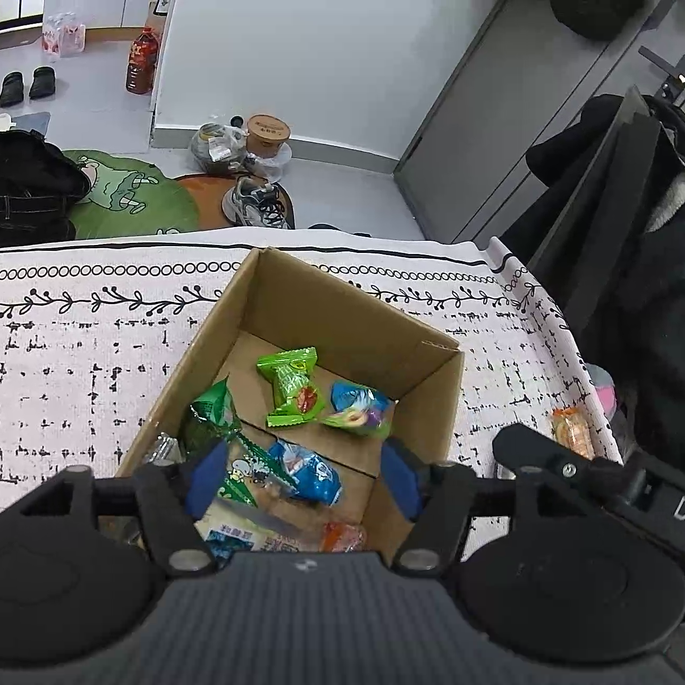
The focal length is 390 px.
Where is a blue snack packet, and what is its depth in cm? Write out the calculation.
Location: (319, 483)
Opposite edges: (272, 446), (335, 503)
Size in pixels = √((335 - 272)² + (503 - 446)²) = 85 px
True size ≈ 5.6 cm
Depth = focal length × true size / size in pixels = 390 × 5.6 / 85 = 25.7 cm
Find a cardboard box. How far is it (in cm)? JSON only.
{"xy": [277, 303], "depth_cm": 27.3}
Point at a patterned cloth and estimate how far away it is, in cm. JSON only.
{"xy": [38, 358], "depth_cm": 25.5}
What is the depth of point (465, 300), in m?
0.41
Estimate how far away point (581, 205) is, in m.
0.39
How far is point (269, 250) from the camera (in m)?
0.24
